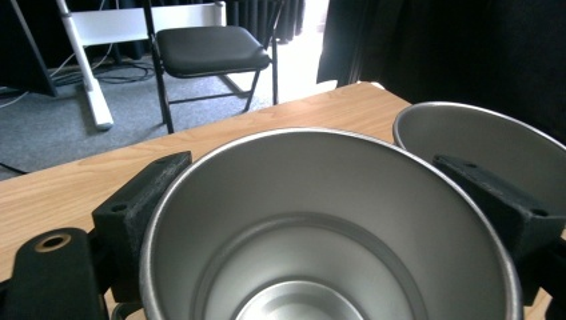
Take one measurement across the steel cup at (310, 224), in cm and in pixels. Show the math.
Physical size: about 7.2 cm
Opposite edges: (150, 224), (489, 224)
Size in the image = 489 - 150 = 339 px
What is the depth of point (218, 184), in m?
0.076
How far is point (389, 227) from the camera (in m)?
0.084
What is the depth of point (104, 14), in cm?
138.8
